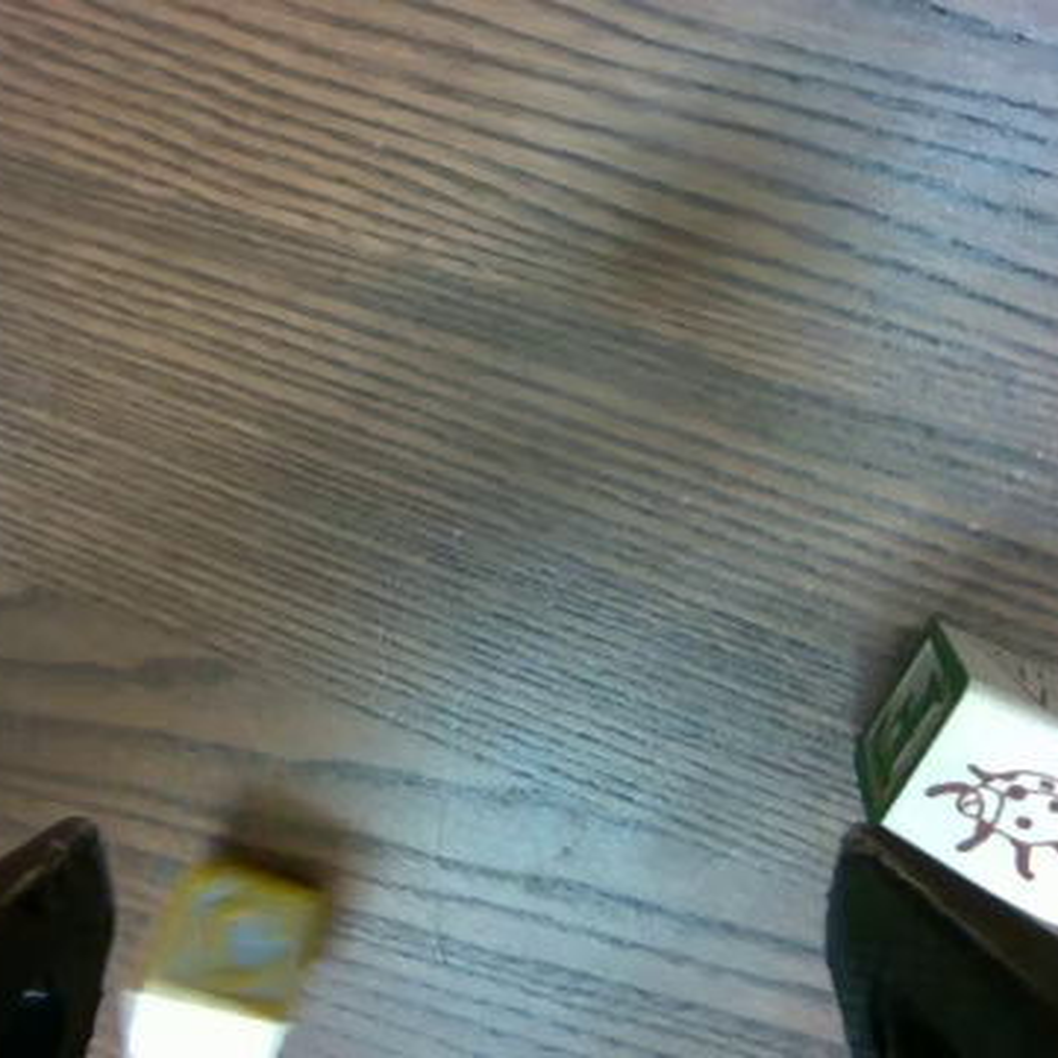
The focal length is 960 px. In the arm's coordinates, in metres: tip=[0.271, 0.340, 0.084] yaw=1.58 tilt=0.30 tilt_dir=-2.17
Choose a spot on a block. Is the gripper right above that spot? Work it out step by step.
Block: at (1012, 777)
Spot straight below the gripper: (587, 592)
Error right in the image ~ 0.067 m
Error up in the image ~ -0.012 m
Image right, in the arm's axes = (cos(yaw), sin(yaw)) = (cos(1.58), sin(1.58)) = (-0.009, 1.000)
Image up, in the arm's axes = (-sin(yaw), cos(yaw)) = (-1.000, -0.009)
Move = error right * image right + error up * image up = 0.067 * (-0.009, 1.000) + (-0.012) * (-1.000, -0.009) = (0.011, 0.067) m
New position = tip + move = (0.271, 0.340) + (0.011, 0.067) = (0.282, 0.407) m
Length of the move = sqrt(0.011**2 + 0.067**2) = 0.068 m
Lined up (within 0.02 m)? 0.068 >= 0.02, so no
